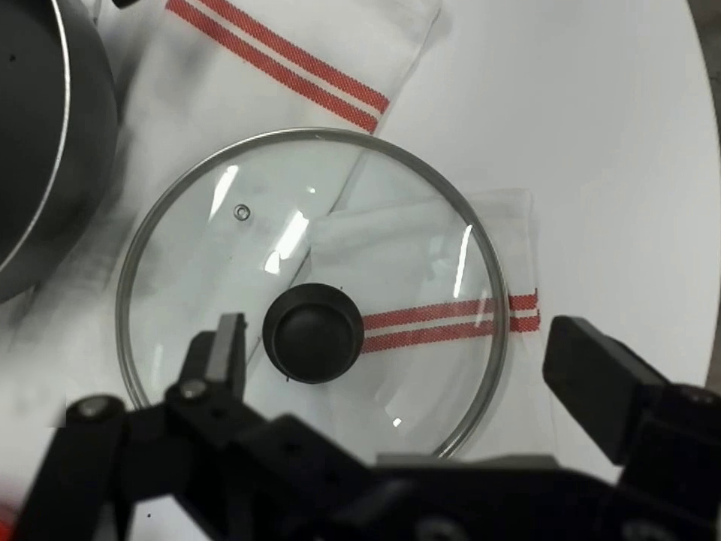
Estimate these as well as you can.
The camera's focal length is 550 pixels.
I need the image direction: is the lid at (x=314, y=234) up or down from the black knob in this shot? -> up
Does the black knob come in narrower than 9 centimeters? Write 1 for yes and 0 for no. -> 1
